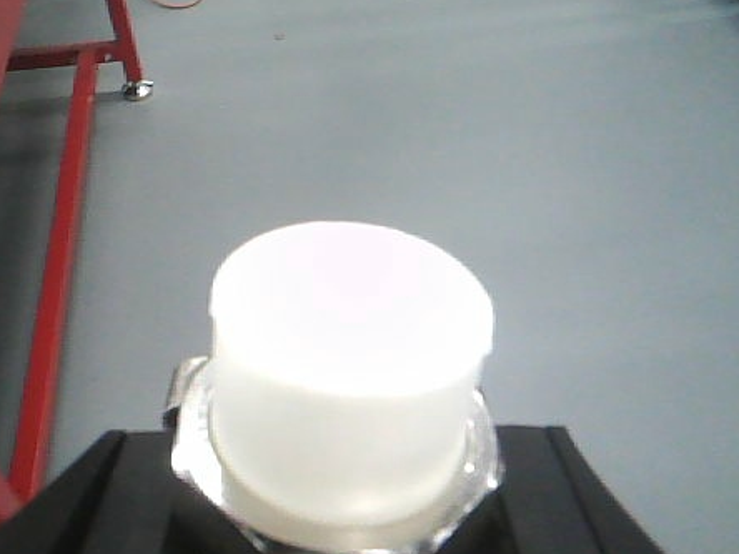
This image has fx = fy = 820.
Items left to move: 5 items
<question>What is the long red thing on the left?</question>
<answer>Part of a red frame</answer>
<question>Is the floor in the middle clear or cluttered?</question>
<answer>Mostly clear</answer>
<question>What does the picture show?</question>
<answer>A bright white cylindrical object is held up close by a dark gripper above a grey floor, with a red frame at the left.</answer>
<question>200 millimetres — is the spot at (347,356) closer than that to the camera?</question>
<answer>Yes</answer>
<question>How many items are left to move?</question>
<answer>There are 5 items left to move.</answer>
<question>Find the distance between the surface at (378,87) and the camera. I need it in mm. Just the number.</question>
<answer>2009</answer>
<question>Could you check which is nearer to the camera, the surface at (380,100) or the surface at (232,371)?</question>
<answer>surface at (232,371)</answer>
